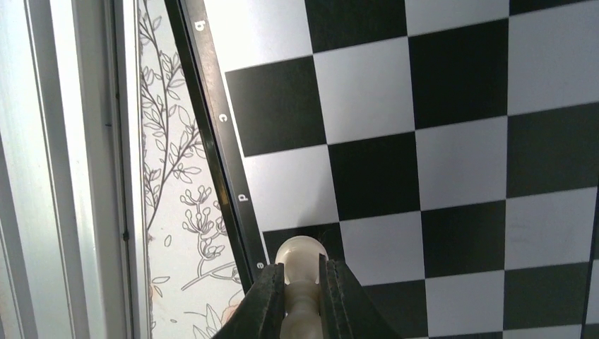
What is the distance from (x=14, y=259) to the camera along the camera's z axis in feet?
0.50

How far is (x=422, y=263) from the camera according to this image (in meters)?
0.12

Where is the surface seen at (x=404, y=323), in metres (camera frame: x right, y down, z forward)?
(0.046, 0.067, 0.133)

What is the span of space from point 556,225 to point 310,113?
0.10 m

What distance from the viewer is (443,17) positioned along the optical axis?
97 millimetres

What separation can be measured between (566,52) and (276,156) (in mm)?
102

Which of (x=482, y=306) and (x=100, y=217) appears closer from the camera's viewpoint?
(x=482, y=306)

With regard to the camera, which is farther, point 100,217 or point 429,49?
point 100,217

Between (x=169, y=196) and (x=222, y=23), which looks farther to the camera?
(x=169, y=196)

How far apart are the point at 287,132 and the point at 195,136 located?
0.149ft

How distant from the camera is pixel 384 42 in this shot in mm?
100

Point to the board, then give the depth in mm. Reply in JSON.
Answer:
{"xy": [459, 162], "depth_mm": 110}

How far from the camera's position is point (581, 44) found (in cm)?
9.7

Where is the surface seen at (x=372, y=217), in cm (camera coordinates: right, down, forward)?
(2.8, 1.8, 11.9)

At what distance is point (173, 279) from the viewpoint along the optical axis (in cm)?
15.5

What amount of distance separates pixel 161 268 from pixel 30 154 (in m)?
0.08

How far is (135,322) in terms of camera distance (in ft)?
0.56

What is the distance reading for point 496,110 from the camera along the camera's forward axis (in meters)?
0.10
